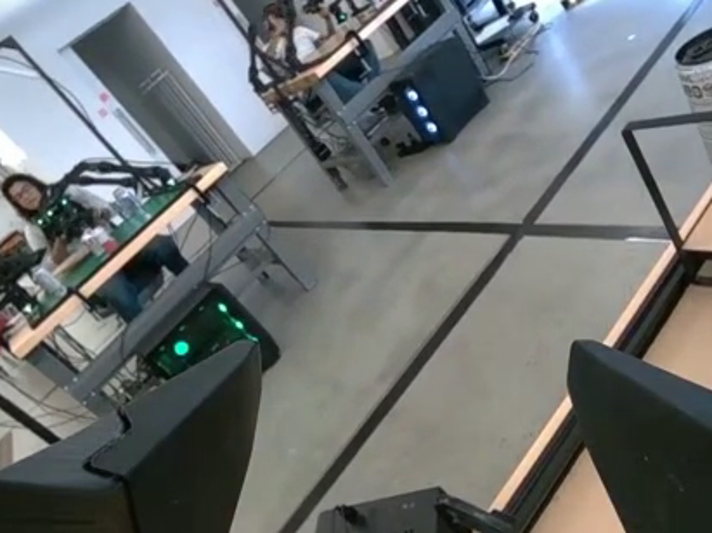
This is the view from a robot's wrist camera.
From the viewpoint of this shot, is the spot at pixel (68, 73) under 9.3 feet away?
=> No.
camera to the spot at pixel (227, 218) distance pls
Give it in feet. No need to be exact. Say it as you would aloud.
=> Ten feet.
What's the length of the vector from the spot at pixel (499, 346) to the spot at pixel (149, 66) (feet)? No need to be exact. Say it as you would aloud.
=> Thirteen feet.
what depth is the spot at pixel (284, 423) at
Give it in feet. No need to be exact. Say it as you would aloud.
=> Seven feet.
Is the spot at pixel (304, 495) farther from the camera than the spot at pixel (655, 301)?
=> Yes.
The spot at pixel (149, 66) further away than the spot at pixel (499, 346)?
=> Yes.
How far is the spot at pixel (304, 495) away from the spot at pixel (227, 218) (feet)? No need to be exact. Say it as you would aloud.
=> Five feet.
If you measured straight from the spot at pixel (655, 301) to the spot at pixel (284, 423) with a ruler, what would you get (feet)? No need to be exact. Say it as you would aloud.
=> Six feet.
